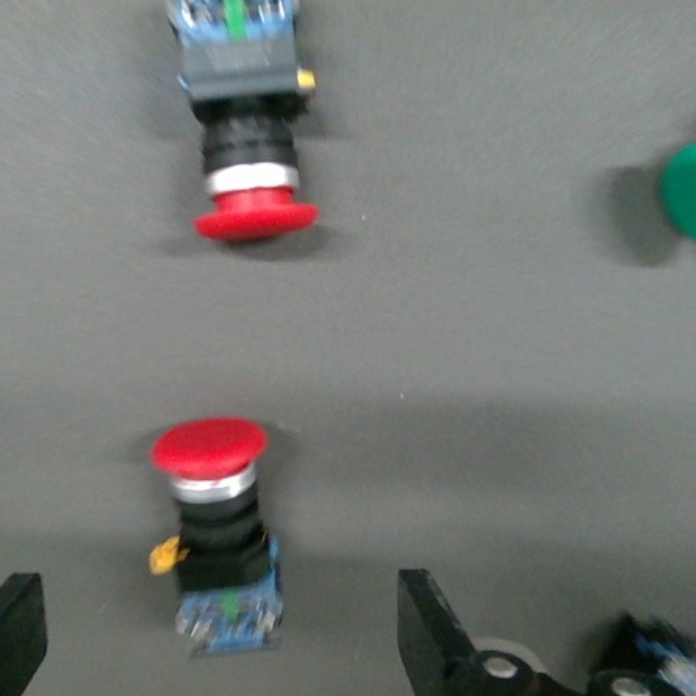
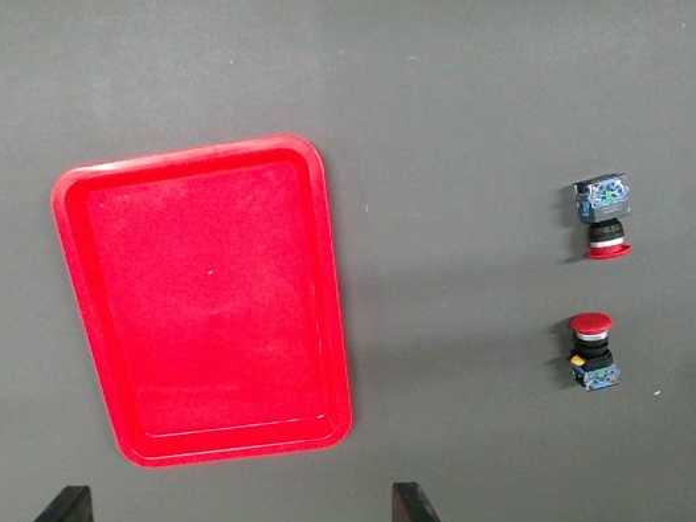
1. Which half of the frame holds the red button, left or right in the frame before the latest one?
left
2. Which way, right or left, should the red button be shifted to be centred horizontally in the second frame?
left
